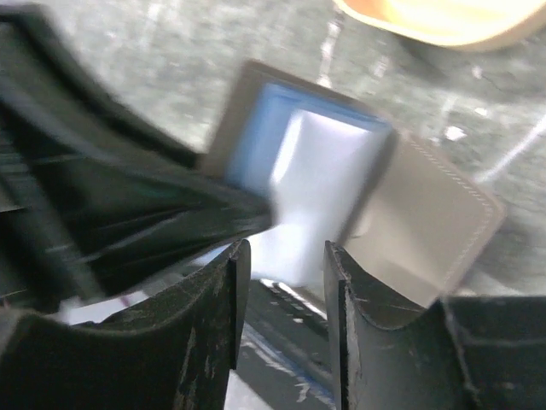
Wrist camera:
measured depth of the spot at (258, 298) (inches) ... 11.8
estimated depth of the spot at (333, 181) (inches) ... 6.5
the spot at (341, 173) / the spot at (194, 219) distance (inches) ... 2.6
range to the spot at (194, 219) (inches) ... 6.2
